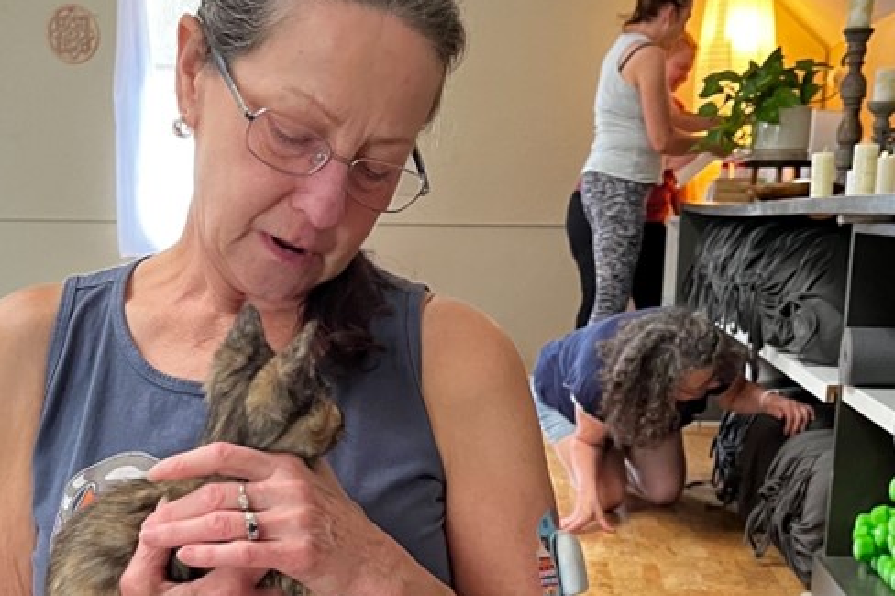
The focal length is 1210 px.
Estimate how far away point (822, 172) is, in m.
3.234
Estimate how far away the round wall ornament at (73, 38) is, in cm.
657.4
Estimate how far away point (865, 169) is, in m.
2.738
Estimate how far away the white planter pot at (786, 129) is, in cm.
402.3
